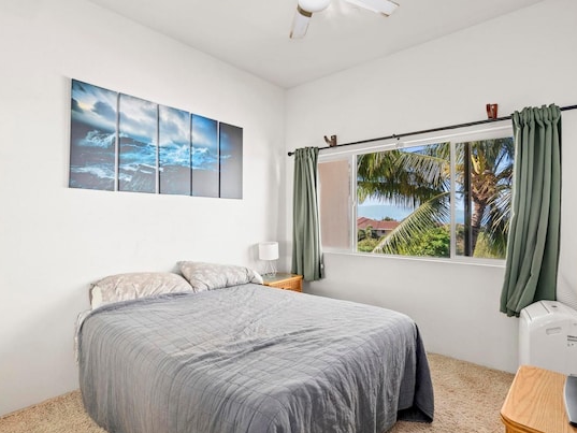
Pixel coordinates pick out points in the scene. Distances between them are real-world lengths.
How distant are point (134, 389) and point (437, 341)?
2515 mm

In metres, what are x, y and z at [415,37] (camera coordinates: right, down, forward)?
(1.15, -1.62, 3.00)

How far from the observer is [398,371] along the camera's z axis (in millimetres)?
1857

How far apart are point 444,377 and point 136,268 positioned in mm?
2644

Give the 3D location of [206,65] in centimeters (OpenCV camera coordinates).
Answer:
(-82, -153, 345)

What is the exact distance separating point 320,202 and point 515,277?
2.12 metres

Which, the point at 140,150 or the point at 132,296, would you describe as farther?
the point at 140,150

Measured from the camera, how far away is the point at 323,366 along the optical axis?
1.45 m

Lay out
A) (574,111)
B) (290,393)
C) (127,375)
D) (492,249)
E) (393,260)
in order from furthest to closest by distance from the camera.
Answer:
(393,260), (492,249), (574,111), (127,375), (290,393)

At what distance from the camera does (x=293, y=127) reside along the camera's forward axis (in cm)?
418

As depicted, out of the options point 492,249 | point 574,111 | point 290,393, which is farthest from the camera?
point 492,249

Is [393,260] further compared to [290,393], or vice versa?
[393,260]

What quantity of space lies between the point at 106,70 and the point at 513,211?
11.0 ft

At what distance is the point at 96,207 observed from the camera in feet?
8.75

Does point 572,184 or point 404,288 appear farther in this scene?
point 404,288

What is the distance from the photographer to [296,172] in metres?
3.96

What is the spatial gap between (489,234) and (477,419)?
4.83 ft

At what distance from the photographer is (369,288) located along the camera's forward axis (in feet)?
11.3

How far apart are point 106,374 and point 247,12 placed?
8.96ft

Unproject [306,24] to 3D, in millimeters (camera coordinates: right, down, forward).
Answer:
(126, -1287, 2258)

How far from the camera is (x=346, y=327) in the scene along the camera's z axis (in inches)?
74.0

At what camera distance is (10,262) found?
228 cm

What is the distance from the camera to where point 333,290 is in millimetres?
3747
